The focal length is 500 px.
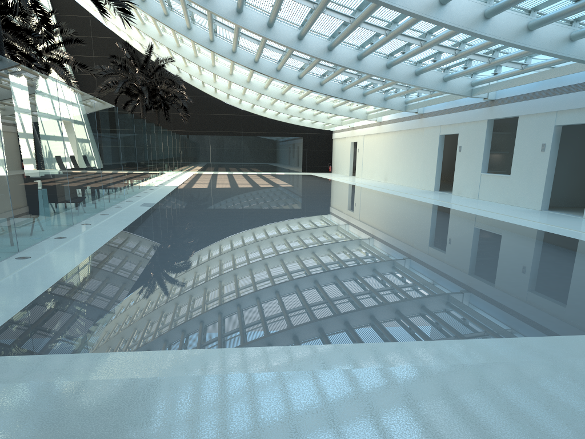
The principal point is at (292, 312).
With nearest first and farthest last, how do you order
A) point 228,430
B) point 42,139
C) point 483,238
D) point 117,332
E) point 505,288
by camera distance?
point 228,430
point 117,332
point 505,288
point 42,139
point 483,238

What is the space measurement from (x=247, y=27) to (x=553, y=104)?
8896 millimetres

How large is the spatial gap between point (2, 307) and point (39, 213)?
3.83 metres

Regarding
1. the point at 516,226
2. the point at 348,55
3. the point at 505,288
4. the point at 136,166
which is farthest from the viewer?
the point at 136,166

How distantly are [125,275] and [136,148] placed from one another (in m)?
13.1

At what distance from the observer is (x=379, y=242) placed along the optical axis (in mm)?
8798

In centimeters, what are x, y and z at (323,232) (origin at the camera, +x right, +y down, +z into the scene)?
(61, -156, 979)

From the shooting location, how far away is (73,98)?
1017 centimetres

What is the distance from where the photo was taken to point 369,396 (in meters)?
3.09

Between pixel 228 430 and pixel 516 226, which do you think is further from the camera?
pixel 516 226

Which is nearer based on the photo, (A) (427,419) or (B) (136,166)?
(A) (427,419)

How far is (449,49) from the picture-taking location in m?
12.8

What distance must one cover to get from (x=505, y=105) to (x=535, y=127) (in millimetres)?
1829

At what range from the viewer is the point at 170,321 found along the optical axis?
179 inches

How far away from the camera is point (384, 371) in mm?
3453

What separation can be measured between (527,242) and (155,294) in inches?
271

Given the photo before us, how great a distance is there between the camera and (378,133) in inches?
1120

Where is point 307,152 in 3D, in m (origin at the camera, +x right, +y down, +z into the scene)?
(1.21, -12.77, 39.93)

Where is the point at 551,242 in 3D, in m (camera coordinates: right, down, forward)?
(4.75, -1.29, 9.14)

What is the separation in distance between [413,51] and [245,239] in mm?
8228

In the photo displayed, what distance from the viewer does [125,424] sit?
2.73 meters

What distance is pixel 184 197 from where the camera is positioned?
16967mm

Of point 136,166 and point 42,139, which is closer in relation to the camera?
point 42,139
